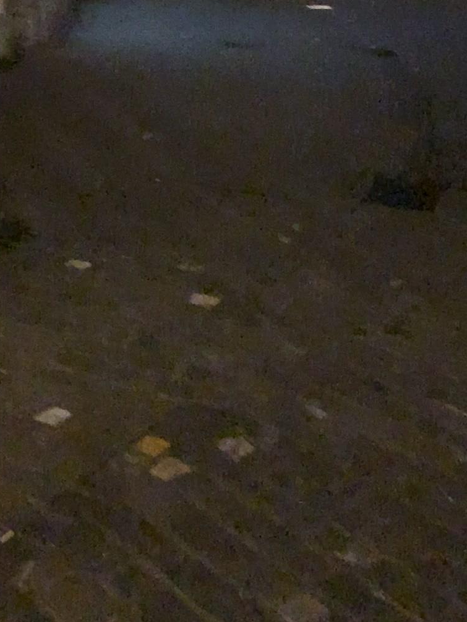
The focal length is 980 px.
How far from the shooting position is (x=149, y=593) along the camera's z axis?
79.4 inches

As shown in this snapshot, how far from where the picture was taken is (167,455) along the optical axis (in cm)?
254

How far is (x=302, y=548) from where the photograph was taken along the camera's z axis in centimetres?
220

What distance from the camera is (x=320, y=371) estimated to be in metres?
3.08

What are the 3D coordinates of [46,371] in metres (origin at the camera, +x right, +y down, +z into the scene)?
(-0.56, 0.18, 2.98)

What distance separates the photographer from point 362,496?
94.5 inches

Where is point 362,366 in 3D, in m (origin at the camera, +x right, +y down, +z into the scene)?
(0.40, 0.17, 3.13)

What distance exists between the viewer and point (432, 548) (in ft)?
7.30

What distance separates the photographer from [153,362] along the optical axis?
3089 mm

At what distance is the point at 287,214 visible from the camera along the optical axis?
15.7ft

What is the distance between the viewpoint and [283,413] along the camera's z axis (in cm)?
280

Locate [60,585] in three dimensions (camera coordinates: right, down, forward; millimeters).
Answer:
(-347, 547, 2027)
